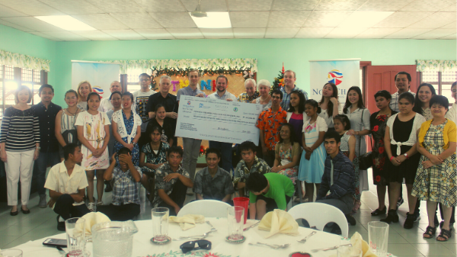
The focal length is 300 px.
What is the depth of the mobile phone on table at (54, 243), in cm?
141.2
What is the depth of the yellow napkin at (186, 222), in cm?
169.1
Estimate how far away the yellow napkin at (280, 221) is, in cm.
156.0
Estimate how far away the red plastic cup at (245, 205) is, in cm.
164.6
